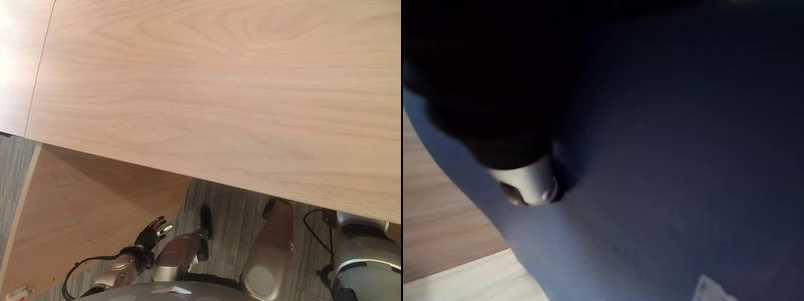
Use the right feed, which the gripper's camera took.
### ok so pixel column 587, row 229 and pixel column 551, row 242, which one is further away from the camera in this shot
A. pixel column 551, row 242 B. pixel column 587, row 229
A.

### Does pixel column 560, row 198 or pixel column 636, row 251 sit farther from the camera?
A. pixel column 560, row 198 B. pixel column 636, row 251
A.

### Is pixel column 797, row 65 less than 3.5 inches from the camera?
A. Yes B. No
A.

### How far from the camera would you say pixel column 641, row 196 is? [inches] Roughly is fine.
3 inches.

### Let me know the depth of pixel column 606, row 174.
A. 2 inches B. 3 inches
B.

